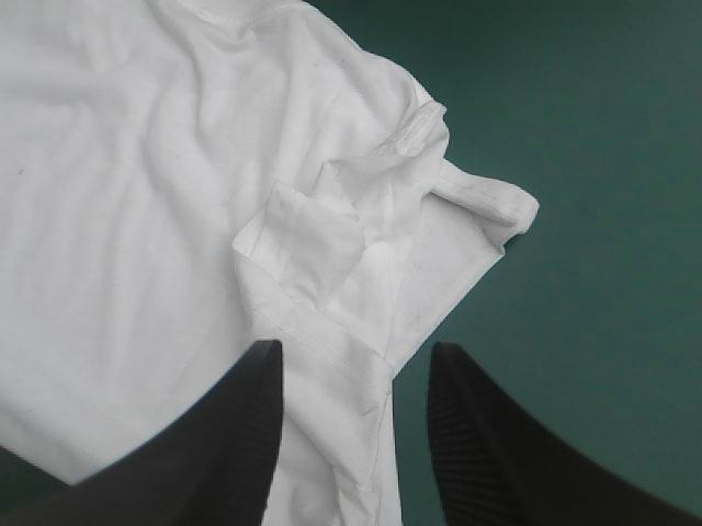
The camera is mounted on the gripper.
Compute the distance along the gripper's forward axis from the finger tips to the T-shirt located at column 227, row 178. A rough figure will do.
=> 9 inches
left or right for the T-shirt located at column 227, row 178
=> left
